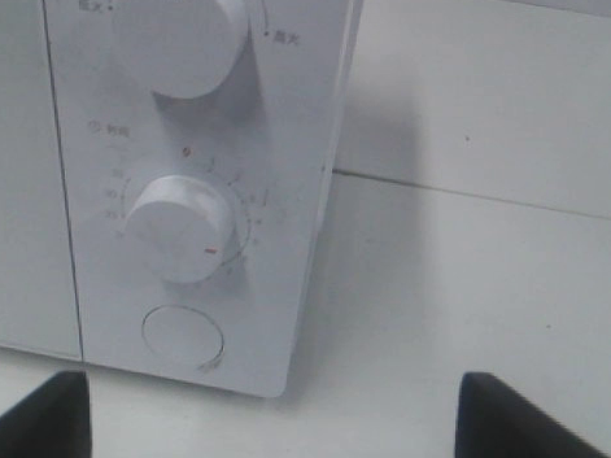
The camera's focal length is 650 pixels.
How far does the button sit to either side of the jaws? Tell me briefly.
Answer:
Maybe 3.7 centimetres left.
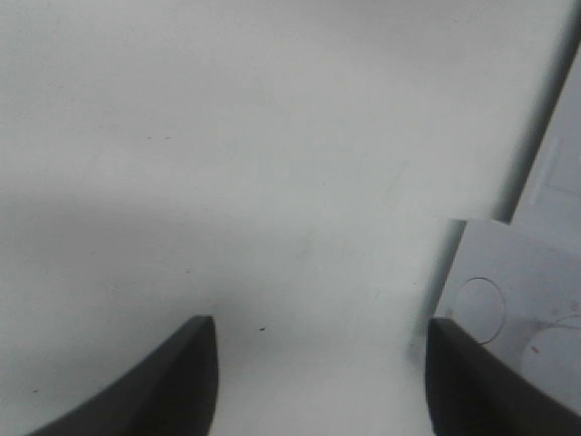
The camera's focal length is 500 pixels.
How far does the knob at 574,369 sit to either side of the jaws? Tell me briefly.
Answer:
Maybe 10.8 centimetres right.
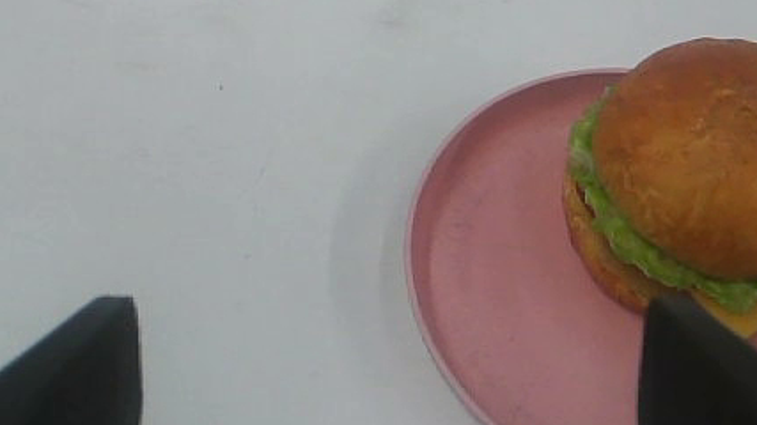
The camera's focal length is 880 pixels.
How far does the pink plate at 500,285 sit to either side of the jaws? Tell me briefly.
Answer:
Maybe 5.1 centimetres right.
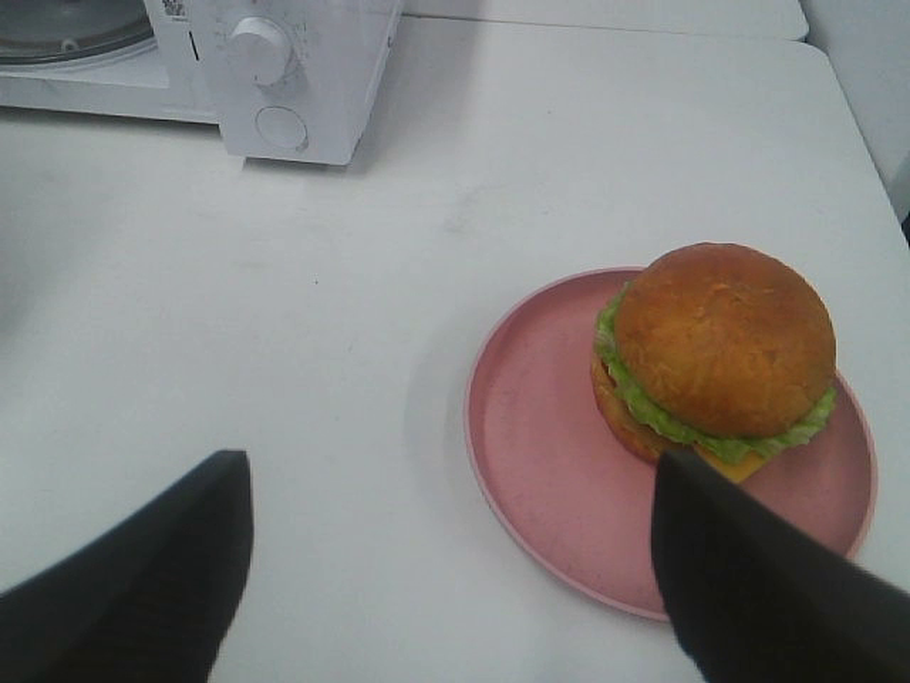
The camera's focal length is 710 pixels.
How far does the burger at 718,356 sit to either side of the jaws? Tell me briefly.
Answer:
Maybe 11.5 centimetres right.
